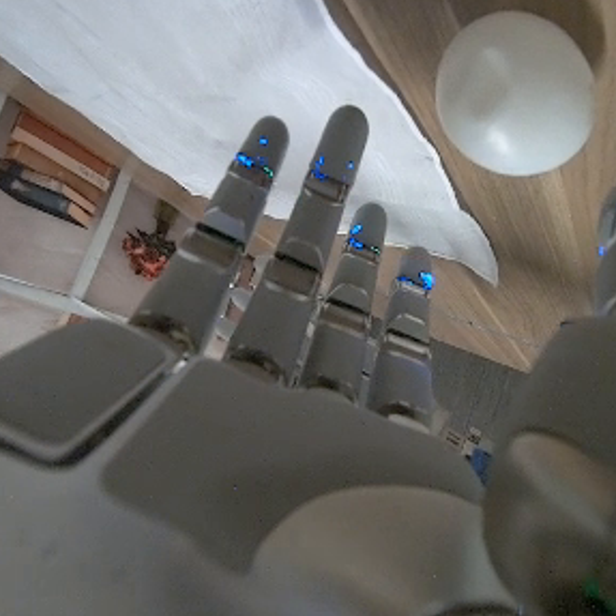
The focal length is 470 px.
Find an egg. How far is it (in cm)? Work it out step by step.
Pixel: (514, 93)
Edges: (436, 93), (593, 93)
Span in pixels = 593 - 436 = 157 px
Real span ~ 4.4 cm
Distance from the camera = focal length * real span / span in pixels = 470 * 4.4 / 157 = 13.2 cm
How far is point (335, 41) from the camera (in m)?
0.206
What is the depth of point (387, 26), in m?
0.185
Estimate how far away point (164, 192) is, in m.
0.668
